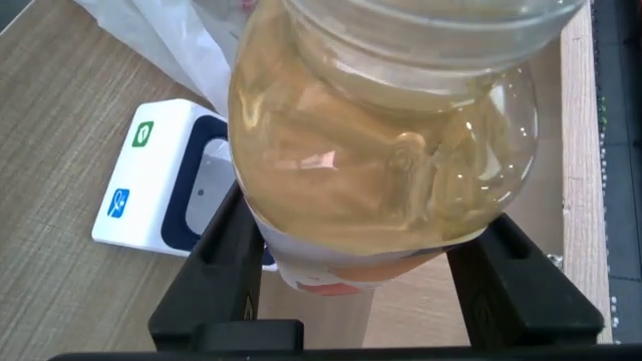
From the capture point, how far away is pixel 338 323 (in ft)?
1.274

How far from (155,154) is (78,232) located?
0.202ft

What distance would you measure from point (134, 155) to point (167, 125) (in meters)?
0.028

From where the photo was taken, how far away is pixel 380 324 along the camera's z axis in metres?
0.392

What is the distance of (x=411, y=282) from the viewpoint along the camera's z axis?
0.399 m

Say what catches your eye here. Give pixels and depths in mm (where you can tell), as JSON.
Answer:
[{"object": "scanner", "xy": [176, 196], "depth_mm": 195}, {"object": "bottle", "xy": [380, 149]}]

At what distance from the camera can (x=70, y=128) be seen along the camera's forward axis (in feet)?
0.605

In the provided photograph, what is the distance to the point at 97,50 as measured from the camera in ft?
0.638

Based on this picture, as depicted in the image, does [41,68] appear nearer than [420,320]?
Yes

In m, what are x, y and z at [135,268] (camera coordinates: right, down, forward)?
(-0.120, 0.058, 0.212)

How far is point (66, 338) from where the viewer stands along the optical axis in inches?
7.18

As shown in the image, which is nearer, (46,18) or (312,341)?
(46,18)

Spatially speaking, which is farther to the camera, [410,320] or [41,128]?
[410,320]

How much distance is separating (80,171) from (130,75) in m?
0.069

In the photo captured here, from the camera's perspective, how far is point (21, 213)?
0.548 feet

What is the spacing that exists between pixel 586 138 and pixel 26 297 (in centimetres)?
38.9

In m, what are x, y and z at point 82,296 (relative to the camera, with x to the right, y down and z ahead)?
(-0.138, 0.069, 0.189)

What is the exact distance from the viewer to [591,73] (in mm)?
283
